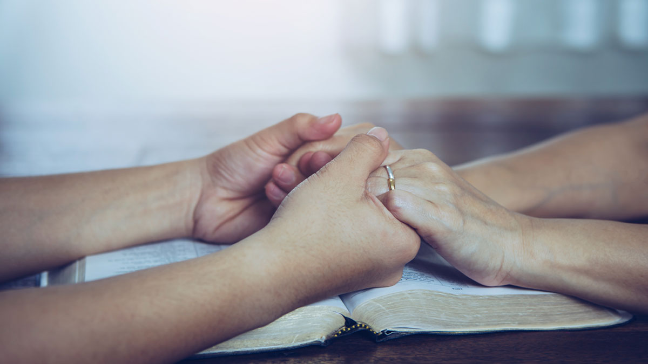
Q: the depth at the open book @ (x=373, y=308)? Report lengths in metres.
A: 0.394 metres
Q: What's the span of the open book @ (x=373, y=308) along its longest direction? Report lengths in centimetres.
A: 30.0 centimetres
